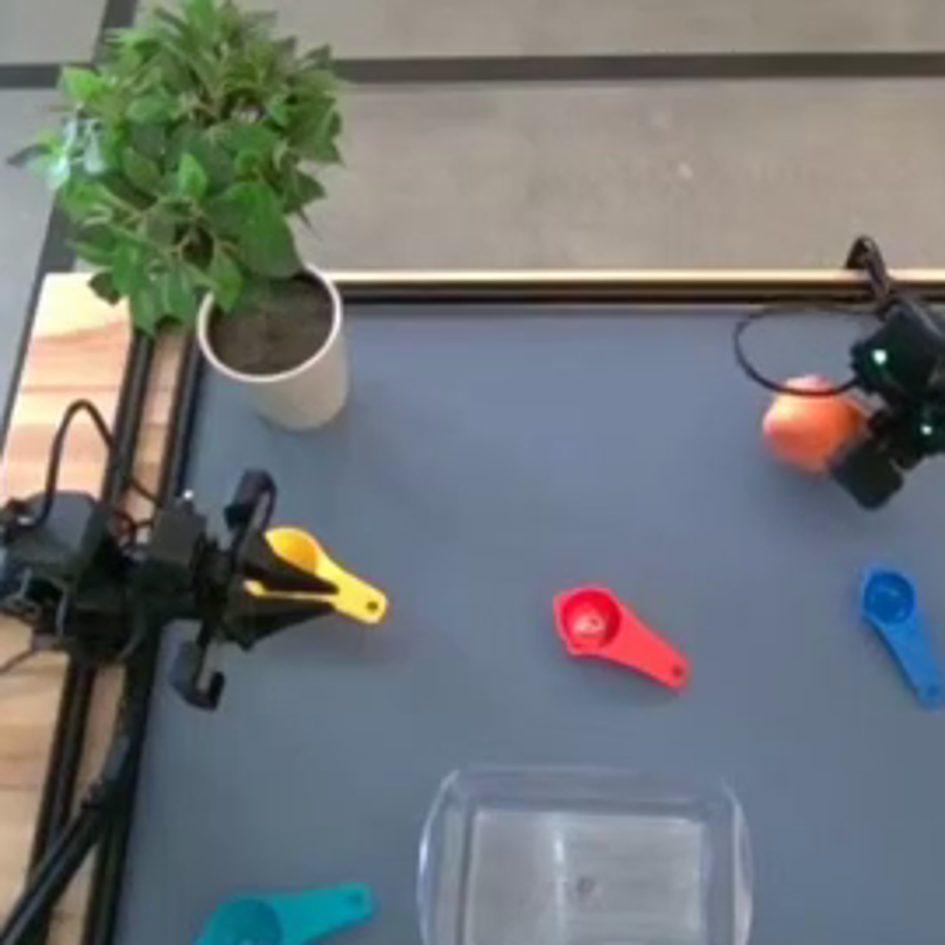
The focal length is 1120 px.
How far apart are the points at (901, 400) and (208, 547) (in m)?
0.566
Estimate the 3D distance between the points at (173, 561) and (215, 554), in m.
0.069
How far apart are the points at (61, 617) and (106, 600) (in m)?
0.086
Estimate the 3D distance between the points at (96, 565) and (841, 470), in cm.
59.1
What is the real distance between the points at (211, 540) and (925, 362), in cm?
55.9
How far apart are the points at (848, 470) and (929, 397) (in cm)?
9.0
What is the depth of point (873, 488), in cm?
93.9
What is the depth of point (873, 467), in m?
0.941
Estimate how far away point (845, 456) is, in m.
0.938
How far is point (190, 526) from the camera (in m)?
0.803
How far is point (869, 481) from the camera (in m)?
0.939
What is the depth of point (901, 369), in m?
0.858
